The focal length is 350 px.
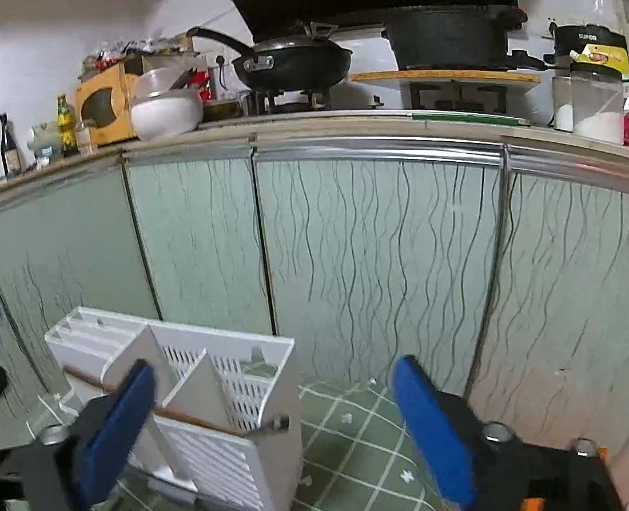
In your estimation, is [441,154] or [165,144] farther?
[165,144]

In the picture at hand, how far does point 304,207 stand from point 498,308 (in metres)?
0.384

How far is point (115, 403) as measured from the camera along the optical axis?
0.082 metres

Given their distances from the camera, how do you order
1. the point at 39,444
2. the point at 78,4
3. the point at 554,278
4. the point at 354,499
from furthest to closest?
the point at 78,4
the point at 554,278
the point at 354,499
the point at 39,444

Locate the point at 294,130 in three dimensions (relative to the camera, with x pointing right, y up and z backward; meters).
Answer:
(-0.032, 0.223, -0.596)

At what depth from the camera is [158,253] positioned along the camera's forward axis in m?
0.920

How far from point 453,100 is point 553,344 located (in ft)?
1.850

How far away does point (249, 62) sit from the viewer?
2.462ft

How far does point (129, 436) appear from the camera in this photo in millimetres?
81

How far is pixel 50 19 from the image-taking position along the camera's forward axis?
892 millimetres

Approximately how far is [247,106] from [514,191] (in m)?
0.882

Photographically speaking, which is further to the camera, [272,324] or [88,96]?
[88,96]

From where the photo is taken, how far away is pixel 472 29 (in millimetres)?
559

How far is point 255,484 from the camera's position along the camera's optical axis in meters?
0.225

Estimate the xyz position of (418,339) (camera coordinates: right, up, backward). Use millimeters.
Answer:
(198, -153, -626)

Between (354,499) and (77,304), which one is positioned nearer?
(354,499)

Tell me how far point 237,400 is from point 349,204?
1.291 ft

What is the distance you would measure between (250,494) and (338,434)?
0.163m

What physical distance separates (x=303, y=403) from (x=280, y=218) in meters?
0.366

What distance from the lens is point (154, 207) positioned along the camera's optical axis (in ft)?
2.782

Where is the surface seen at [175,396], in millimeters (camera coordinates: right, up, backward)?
(-103, -106, -235)

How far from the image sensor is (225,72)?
1236 mm

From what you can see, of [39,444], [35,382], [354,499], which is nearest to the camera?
[39,444]
